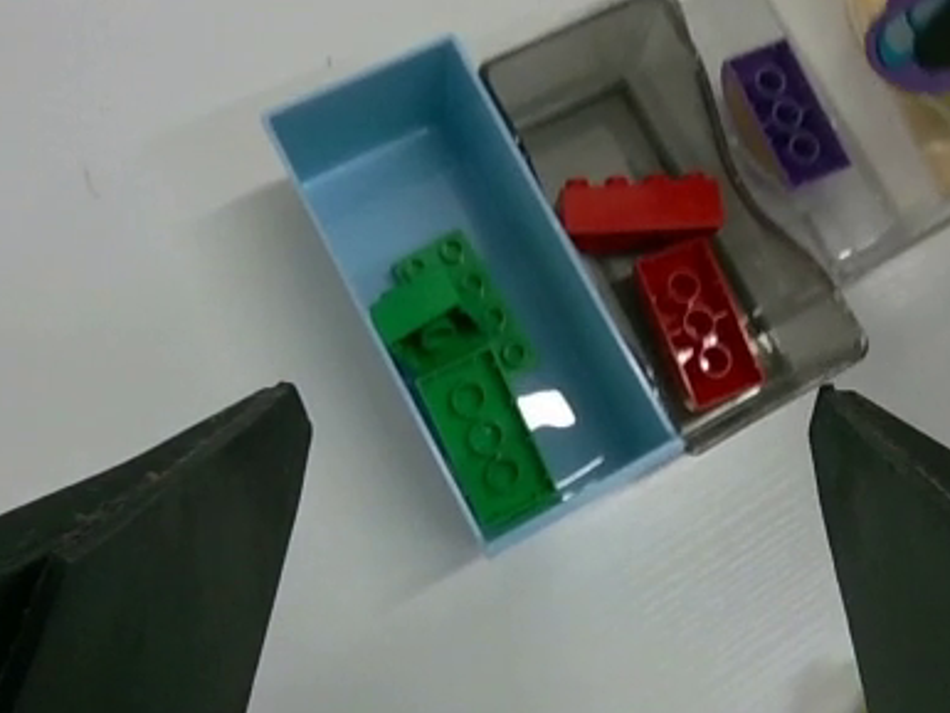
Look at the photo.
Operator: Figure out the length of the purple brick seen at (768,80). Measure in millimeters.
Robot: Looks like 62mm.
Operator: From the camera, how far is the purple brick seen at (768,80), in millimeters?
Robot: The camera is 418mm from the purple brick seen at (768,80).
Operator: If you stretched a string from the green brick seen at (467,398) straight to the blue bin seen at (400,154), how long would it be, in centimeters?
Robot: 10.9cm or so.
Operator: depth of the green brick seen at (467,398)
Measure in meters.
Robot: It's about 0.363m away.
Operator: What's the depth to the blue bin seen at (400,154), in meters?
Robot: Approximately 0.402m.
